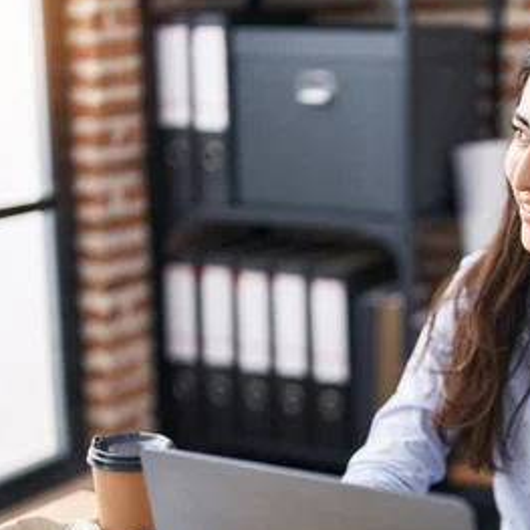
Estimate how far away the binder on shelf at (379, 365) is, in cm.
320.7
